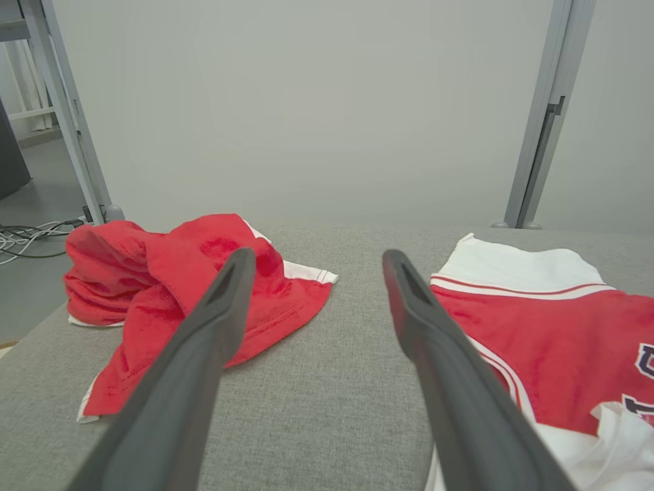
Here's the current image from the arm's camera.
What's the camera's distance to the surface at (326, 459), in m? 0.192
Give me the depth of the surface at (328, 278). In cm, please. 32.5
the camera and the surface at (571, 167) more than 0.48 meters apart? yes
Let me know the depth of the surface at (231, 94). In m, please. 0.690
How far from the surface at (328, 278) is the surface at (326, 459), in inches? 6.3
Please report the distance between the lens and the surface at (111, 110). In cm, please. 75.0
